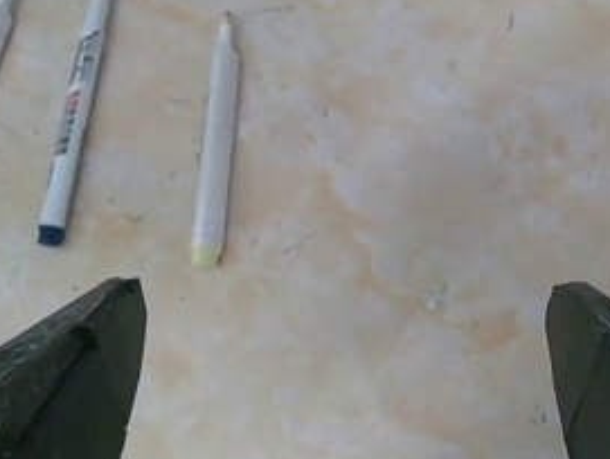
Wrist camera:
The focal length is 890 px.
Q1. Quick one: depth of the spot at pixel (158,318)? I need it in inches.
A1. 14.2 inches

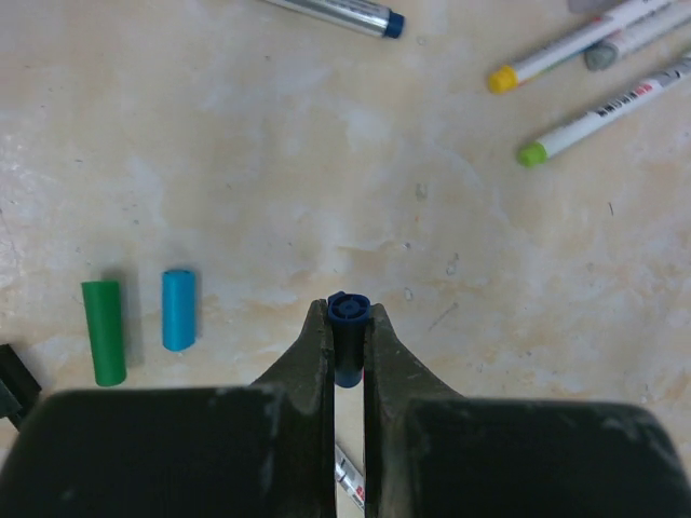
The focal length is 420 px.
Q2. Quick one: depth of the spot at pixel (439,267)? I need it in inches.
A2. 7.8 inches

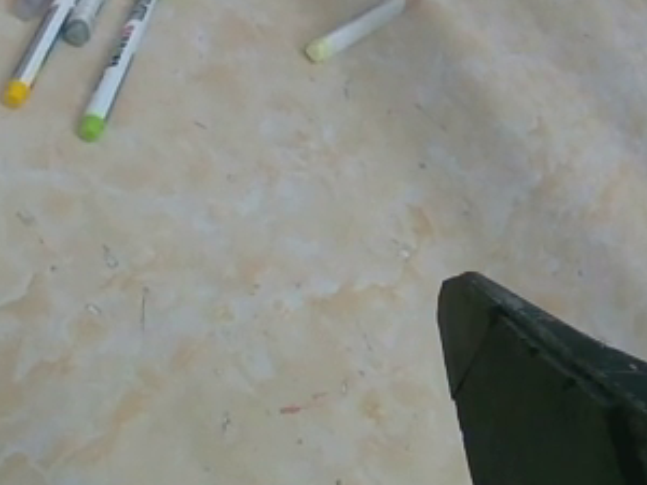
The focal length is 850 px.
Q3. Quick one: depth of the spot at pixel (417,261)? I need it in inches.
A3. 17.2 inches

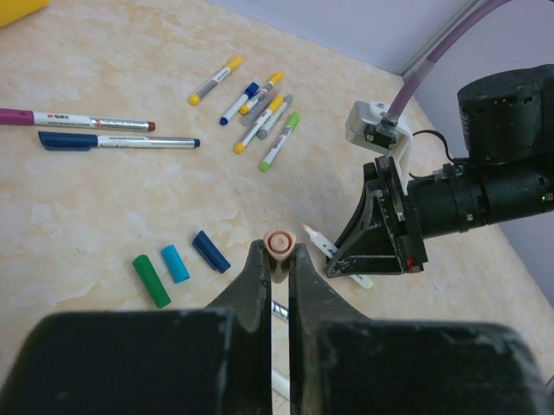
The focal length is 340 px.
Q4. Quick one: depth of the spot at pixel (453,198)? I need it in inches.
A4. 11.3 inches

